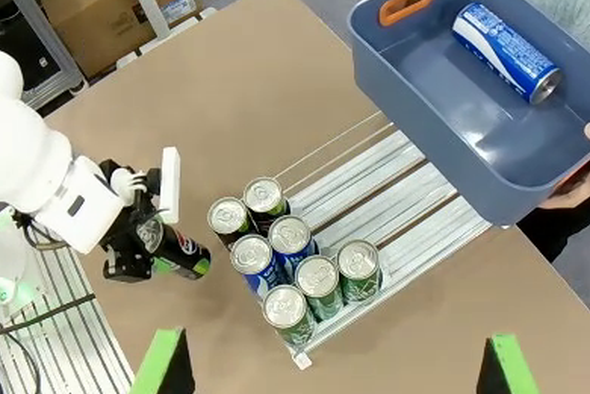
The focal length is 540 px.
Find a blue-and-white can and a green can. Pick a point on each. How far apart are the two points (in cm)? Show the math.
Blue-and-white can: pixel (480, 29), depth ≈ 61.1 cm
Green can: pixel (285, 305), depth ≈ 62.9 cm
Difference across the image ≈ 40.0 cm
Depth difference = 62.9 − 61.1 = 1.8 cm
Total distance = √(difference across the image² + depth difference²) = √(40.0² + 1.8²) = 40.0 cm
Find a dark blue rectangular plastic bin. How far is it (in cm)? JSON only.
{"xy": [406, 52], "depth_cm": 66.2}
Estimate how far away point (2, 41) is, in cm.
207.3
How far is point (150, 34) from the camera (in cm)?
220.7
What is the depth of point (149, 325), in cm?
77.8
